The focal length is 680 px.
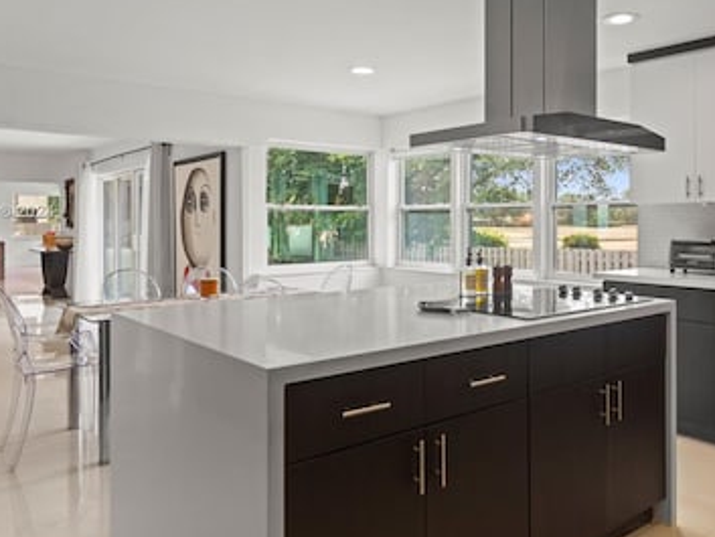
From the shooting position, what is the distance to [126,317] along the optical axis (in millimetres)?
2510

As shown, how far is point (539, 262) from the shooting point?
214 inches

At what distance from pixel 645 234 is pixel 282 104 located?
138 inches

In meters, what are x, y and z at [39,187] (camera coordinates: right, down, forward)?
(-6.79, -1.81, 15.57)

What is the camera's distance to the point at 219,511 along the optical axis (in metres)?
1.91

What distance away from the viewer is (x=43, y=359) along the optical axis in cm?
444

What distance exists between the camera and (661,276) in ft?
13.3

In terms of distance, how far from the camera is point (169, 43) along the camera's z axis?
4346 mm

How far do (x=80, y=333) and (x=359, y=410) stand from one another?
3.09 meters

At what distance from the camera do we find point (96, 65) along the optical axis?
5.00m

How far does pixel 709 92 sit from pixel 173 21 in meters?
3.18

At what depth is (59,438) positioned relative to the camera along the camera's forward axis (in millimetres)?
4298

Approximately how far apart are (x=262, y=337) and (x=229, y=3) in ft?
7.09

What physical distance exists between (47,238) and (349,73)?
8.09 m

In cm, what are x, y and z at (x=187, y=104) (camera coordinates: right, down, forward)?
(-142, -140, 587)

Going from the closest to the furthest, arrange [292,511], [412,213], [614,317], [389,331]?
[292,511] → [389,331] → [614,317] → [412,213]

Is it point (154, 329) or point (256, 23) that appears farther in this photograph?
point (256, 23)

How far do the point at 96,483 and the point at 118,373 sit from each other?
4.29 ft

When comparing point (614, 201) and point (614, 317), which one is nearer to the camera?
point (614, 317)

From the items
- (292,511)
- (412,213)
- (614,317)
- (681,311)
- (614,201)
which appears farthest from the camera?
(412,213)

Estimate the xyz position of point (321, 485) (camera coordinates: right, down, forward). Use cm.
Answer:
(-8, 54, 177)

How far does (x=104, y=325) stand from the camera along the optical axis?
4.01 meters

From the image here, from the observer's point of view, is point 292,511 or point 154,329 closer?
point 292,511
